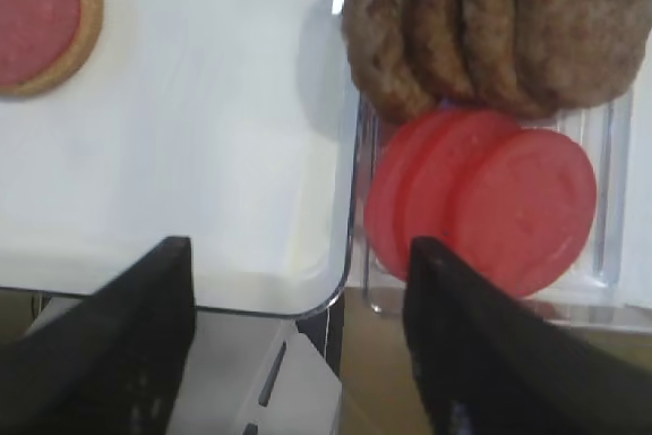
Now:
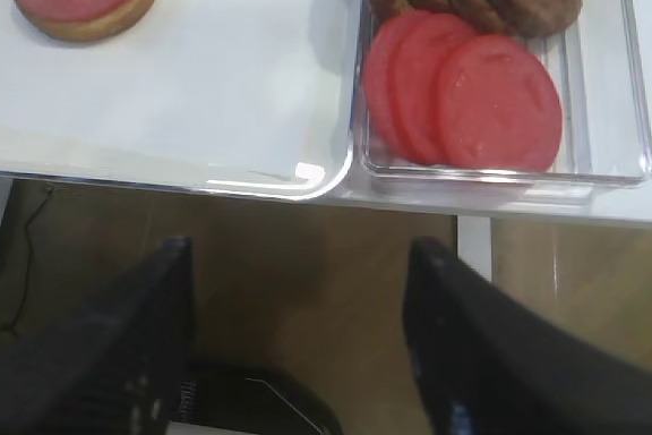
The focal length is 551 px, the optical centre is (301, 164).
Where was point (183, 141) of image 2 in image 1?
[159, 223]
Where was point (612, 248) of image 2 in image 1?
hidden
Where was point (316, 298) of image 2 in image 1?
hidden
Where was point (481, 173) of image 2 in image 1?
hidden
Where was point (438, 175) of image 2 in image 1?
hidden
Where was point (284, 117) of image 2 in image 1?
[272, 193]
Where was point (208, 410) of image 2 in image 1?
hidden
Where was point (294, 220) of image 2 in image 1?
hidden
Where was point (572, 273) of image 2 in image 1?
hidden
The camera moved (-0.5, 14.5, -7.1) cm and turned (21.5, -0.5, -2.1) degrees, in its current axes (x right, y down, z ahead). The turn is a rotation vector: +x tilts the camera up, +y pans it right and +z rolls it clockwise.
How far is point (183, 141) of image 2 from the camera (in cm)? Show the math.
Match in image 1: (159, 223)
Lens distortion: small
With the camera's turn undone = (159, 223) rotated by (-21.5, 0.5, 2.1) degrees = (141, 446)
Parallax in y = 446 - 141 = 305 px
Pixels from centre = 446 - 164 = 282 px
Depth = (focal length * move down - pixels from centre * move ahead) / parallax = (551 * 14.5 - 282 * (-7.1)) / 305 = (7989.5 - (-2002.2)) / 305 = 9991.7 / 305 = 32.8 cm
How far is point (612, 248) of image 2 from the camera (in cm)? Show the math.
Match in image 1: hidden, so can't triangulate
Depth by eye ~ 110.0 cm
